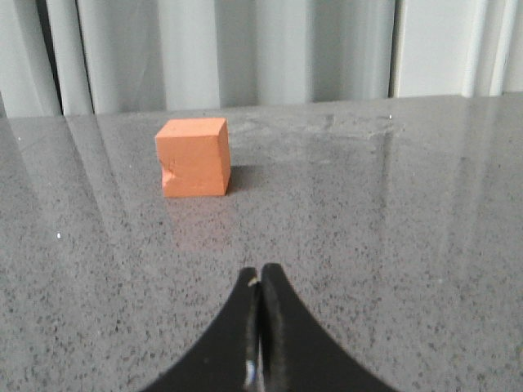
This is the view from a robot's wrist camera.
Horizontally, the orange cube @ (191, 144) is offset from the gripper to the left.
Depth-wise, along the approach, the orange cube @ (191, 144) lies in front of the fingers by 10.3 inches.
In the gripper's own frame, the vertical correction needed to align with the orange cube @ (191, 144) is 0.9 inches down.
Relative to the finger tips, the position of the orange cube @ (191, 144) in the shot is higher.
